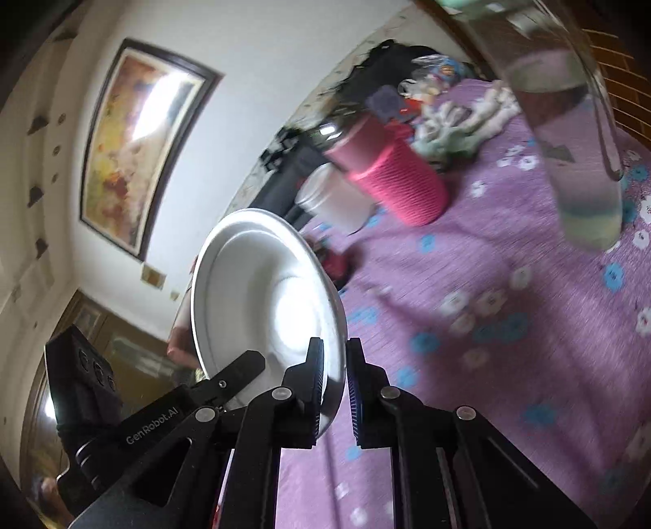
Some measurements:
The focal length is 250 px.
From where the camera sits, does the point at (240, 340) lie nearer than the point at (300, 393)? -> No
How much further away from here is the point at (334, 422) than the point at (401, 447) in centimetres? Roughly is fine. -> 19 centimeters
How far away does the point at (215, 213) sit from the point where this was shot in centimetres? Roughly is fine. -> 173 centimeters
